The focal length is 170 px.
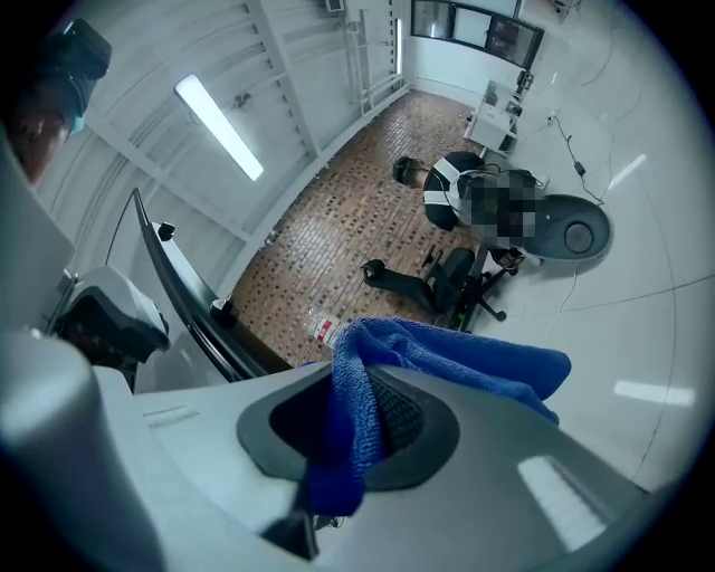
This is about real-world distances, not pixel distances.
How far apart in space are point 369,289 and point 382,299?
165 millimetres

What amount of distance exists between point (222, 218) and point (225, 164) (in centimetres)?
57.9

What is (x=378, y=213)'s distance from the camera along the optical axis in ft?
6.081

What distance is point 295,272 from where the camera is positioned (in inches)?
71.05

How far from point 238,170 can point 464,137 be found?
133.47 inches

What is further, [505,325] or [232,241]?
[232,241]

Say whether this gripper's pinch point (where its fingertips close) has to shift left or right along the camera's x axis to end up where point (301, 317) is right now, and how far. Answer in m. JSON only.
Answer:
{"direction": "left", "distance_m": 0.531}

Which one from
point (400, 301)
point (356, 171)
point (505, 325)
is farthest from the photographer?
point (356, 171)

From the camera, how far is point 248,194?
70.63 inches

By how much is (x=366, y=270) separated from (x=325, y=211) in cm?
98.0

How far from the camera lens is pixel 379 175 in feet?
6.502

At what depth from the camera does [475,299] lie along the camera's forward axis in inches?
45.29

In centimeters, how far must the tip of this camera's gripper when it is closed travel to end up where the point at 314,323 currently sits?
130.5

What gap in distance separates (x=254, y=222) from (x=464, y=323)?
263.6 centimetres

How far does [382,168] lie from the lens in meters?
2.009

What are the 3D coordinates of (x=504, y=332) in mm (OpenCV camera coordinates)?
(910, 302, 812)

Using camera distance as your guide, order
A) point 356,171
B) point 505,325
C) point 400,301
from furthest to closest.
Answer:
point 356,171 → point 400,301 → point 505,325

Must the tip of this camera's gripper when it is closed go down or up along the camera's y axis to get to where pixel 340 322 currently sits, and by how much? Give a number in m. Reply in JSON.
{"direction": "down", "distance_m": 0.275}

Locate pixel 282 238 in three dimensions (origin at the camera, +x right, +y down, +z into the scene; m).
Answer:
(-0.852, -0.523, 1.919)

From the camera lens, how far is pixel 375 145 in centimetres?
213.3

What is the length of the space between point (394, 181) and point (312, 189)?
1.065m

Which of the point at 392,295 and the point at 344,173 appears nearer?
the point at 392,295

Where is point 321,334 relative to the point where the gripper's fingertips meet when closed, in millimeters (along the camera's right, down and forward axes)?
(-249, 361, 1199)

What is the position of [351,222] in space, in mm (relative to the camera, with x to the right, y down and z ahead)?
(-25, -670, 1863)

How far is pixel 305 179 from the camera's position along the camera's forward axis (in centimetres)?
209.5

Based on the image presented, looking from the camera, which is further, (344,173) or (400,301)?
(344,173)

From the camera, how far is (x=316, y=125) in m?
1.916
